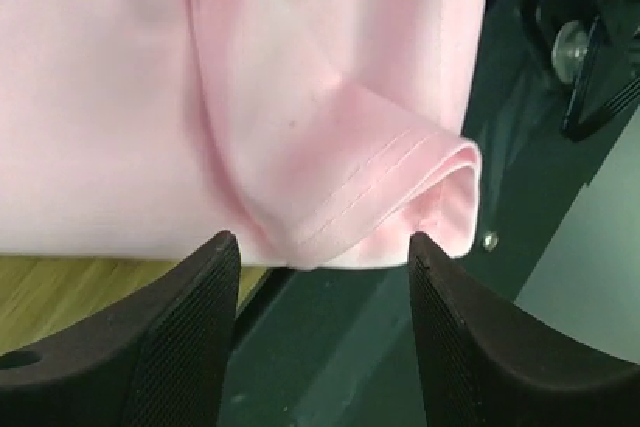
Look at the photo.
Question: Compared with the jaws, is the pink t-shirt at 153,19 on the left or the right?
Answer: left

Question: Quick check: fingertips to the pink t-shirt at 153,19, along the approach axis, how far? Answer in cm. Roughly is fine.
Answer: 6

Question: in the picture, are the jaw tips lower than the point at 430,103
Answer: yes

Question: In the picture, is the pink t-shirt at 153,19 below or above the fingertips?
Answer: above

